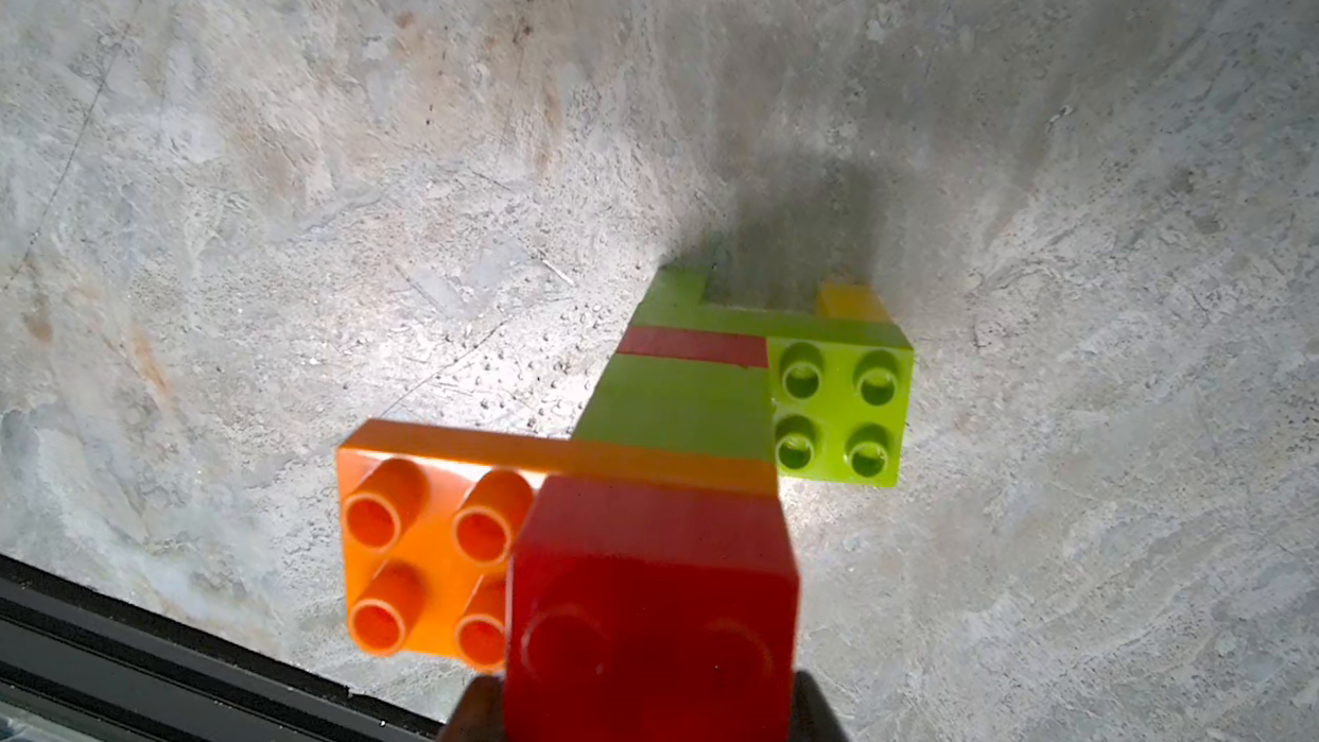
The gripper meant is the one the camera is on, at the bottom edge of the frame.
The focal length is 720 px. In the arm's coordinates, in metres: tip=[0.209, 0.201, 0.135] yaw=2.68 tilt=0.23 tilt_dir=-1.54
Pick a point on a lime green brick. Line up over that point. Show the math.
Lime green brick: pixel (662, 403)
Where the gripper would land: (633, 714)
Offset right in the image ≈ 0.000 m
Offset up in the image ≈ 0.022 m
Image right, in the arm's axes = (cos(yaw), sin(yaw)) = (cos(2.68), sin(2.68)) = (-0.895, 0.445)
Image up, in the arm's axes = (-sin(yaw), cos(yaw)) = (-0.445, -0.895)
Move = offset right × image right + offset up × image up = 0.000 × (-0.895, 0.445) + 0.022 × (-0.445, -0.895) = (-0.010, -0.020) m
Target = tip + move = (0.209, 0.201) + (-0.010, -0.020) = (0.199, 0.181) m
Distance to move = √((-0.010)² + (-0.020)²) = 0.022 m
Already lined up (within 0.02 m)? 0.022 ≥ 0.02, so no
